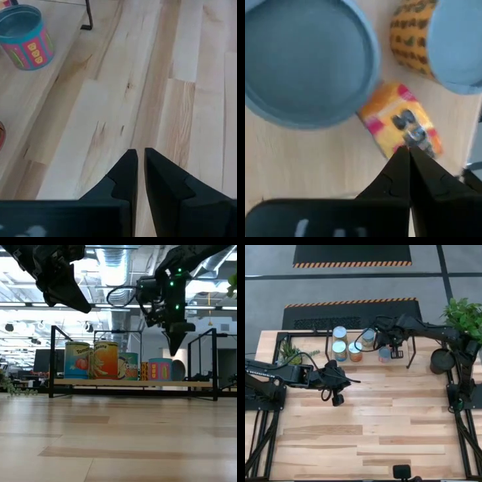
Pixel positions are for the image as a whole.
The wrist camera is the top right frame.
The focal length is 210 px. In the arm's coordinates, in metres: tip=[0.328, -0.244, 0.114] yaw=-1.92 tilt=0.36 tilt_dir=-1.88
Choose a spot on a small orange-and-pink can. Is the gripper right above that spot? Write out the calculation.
Small orange-and-pink can: pixel (398, 128)
Where the gripper would land: (396, 145)
Gap right in the picture ≈ 0.001 m
Gap up in the picture ≈ 0.010 m
Picture right, in the arm's axes = (cos(yaw), sin(yaw)) = (cos(-1.92), sin(-1.92)) = (-0.342, -0.940)
Picture up, in the arm's axes = (-sin(yaw), cos(yaw)) = (0.940, -0.342)
Move = gap right * picture right + gap up * picture up = 0.001 * (-0.342, -0.940) + 0.010 * (0.940, -0.342) = (0.009, -0.004) m
New position = tip + move = (0.328, -0.244) + (0.009, -0.004) = (0.337, -0.248) m
Length of the move = sqrt(0.009^2 + (-0.004)^2) = 0.010 m
Lined up (within 0.02 m)? 0.010 < 0.02, so yes
